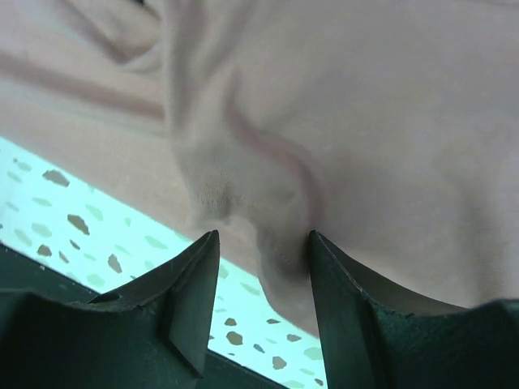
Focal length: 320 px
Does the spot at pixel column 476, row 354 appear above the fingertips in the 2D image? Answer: no
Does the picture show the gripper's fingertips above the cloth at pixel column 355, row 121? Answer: no
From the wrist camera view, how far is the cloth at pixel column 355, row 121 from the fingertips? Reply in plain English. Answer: approx 0.066 m
